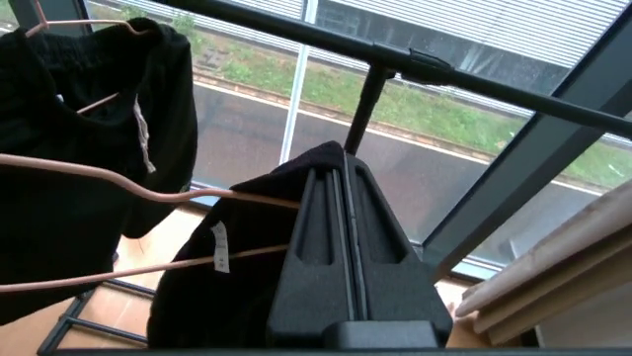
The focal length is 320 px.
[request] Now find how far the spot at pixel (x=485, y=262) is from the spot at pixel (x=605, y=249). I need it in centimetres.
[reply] 80.7 centimetres
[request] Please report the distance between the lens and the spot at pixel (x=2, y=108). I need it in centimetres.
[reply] 37.4 centimetres
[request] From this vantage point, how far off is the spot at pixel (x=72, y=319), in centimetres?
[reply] 108.7 centimetres
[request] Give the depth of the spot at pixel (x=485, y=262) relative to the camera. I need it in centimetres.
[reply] 137.1 centimetres
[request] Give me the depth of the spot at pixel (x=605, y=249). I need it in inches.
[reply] 24.2 inches
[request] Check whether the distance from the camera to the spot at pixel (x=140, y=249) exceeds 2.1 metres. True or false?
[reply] False
